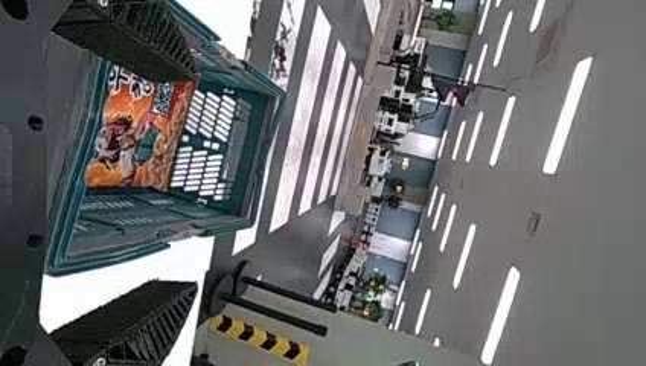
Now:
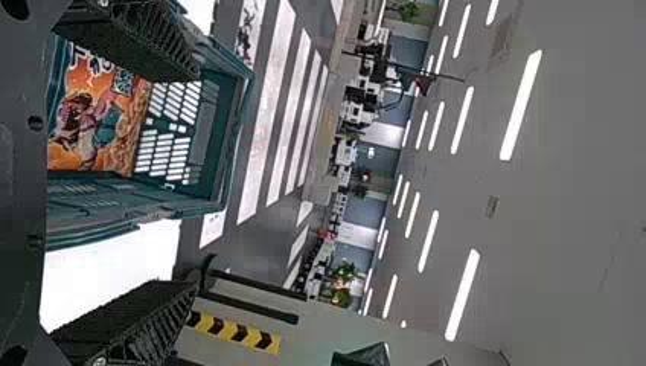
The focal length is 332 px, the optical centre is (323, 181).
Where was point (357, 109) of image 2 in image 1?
[391, 119]
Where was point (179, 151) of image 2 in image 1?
[211, 167]
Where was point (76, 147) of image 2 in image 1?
[117, 165]
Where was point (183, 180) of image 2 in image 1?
[215, 196]
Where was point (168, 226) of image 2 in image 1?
[201, 237]
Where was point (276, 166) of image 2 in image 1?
[309, 177]
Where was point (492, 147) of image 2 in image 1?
[535, 159]
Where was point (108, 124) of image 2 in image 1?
[147, 143]
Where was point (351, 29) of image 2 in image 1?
[386, 40]
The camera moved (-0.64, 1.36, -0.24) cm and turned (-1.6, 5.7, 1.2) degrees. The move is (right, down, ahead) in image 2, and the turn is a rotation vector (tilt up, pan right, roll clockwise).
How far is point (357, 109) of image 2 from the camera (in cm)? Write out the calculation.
Same point in image 1: (391, 119)
Lens distortion: small
Without the rotation = (391, 119) rotated by (1.6, -5.7, -1.2) degrees = (356, 109)
Shift in x = 356 − 357 = -1 px, too small to triangulate
Depth by eye ≈ 926.5 cm
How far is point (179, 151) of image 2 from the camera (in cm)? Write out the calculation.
Same point in image 1: (211, 167)
Lens distortion: small
Without the rotation = (211, 167) rotated by (1.6, -5.7, -1.2) degrees = (172, 160)
Shift in y = 160 − 151 = 9 px, too small to triangulate
Depth by eye ≈ 47.5 cm
